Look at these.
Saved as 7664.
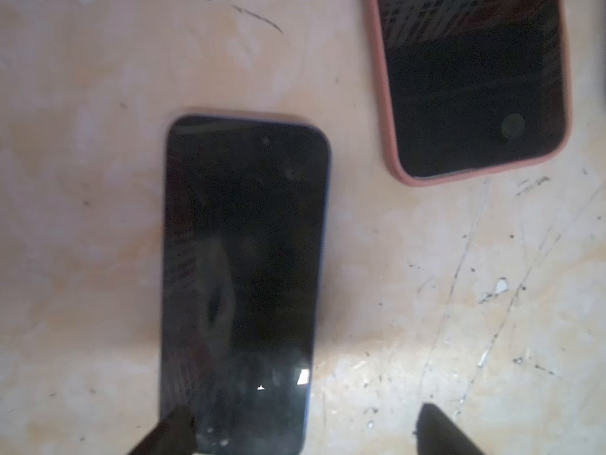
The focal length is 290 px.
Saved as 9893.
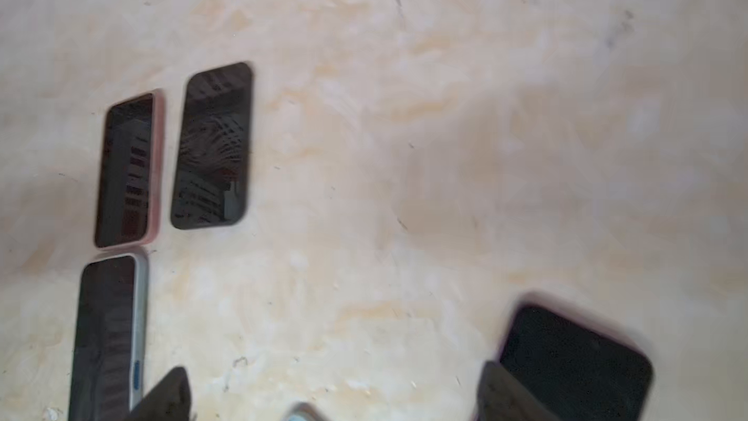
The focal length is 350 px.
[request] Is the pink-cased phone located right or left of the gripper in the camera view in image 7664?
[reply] right
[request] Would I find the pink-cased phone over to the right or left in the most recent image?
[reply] left
